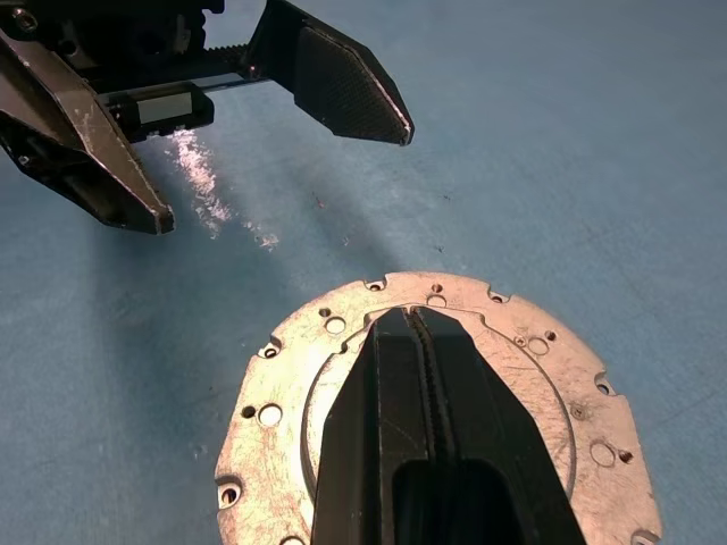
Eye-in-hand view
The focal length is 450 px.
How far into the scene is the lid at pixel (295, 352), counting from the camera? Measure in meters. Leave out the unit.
0.110
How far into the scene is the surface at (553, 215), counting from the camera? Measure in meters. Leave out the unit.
0.200
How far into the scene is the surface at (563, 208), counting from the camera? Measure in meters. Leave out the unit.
0.202
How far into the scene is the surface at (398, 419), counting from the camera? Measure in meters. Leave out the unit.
0.063
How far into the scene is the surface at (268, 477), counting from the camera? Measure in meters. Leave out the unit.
0.090
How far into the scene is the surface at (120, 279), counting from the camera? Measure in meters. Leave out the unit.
0.177
